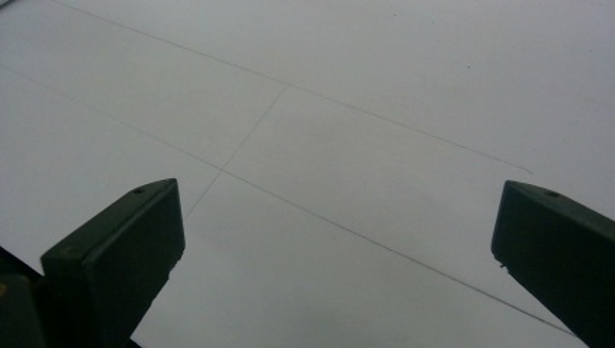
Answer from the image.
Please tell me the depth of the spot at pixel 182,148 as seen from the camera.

23.2 centimetres

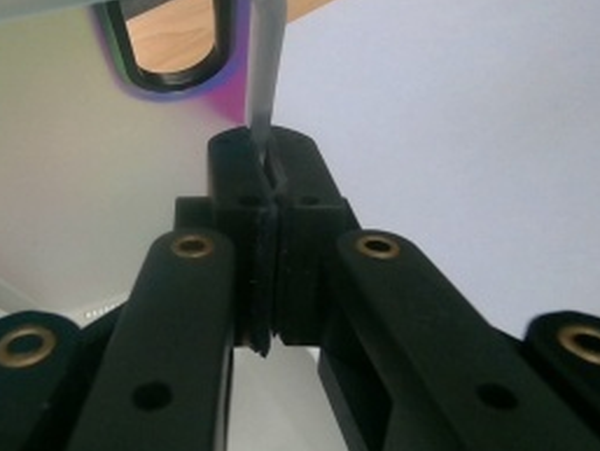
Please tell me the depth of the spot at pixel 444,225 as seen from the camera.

32.5 centimetres

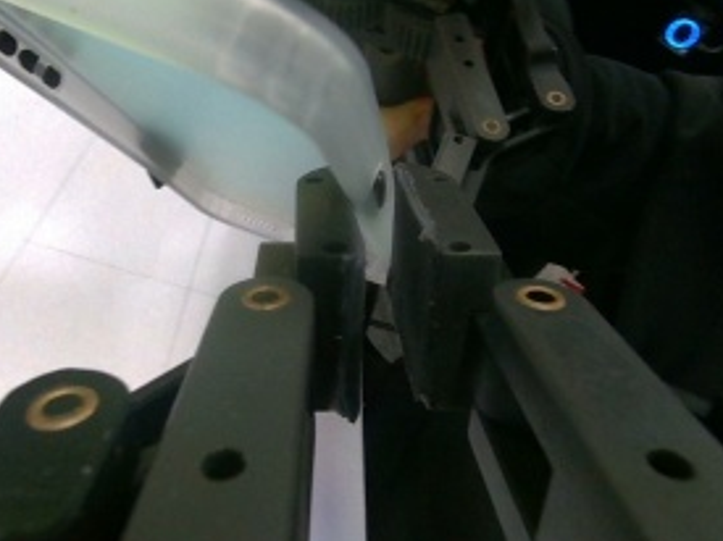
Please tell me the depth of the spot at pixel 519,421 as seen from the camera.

8.1 centimetres

